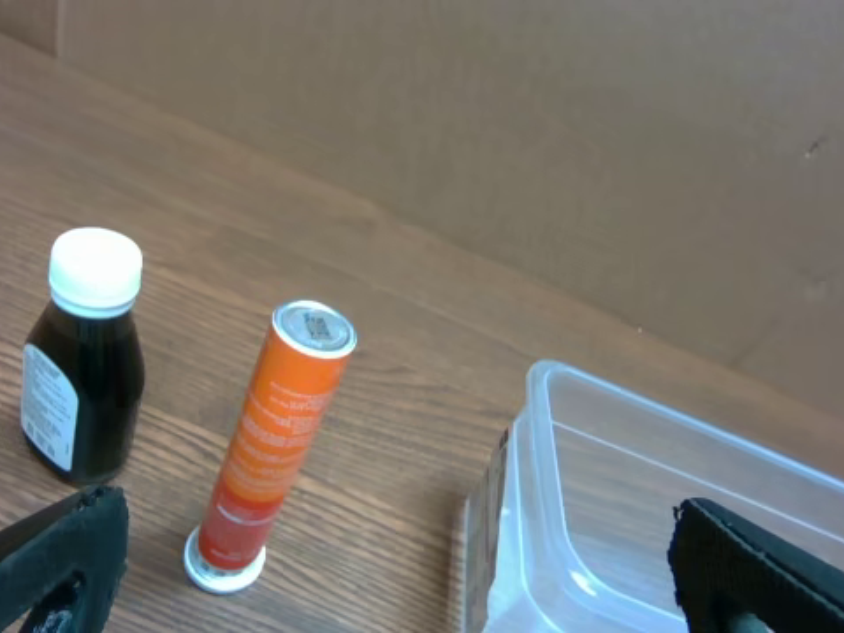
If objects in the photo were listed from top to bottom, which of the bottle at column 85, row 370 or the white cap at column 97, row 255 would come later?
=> the bottle
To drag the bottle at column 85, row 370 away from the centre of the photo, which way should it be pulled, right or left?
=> left
